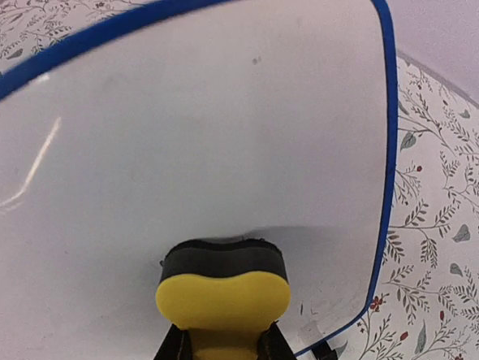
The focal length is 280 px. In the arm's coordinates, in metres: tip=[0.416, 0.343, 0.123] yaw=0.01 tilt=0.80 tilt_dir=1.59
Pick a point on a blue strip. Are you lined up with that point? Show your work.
Blue strip: at (124, 23)
Going straight down, the gripper lands at: (224, 322)
Gap right in the image ≈ -0.019 m
Gap up in the image ≈ 0.066 m
Image right, in the arm's axes = (cos(yaw), sin(yaw)) = (cos(0.01), sin(0.01)) = (1.000, 0.010)
Image up, in the arm's axes = (-sin(yaw), cos(yaw)) = (-0.010, 1.000)
Move = gap right × image right + gap up × image up = -0.019 × (1.000, 0.010) + 0.066 × (-0.010, 1.000) = (-0.020, 0.066) m
New position = tip + move = (0.416, 0.343) + (-0.020, 0.066) = (0.396, 0.409) m
Distance to move = √((-0.020)² + 0.066²) = 0.069 m
Lined up (within 0.02 m)? 0.069 ≥ 0.02, so no
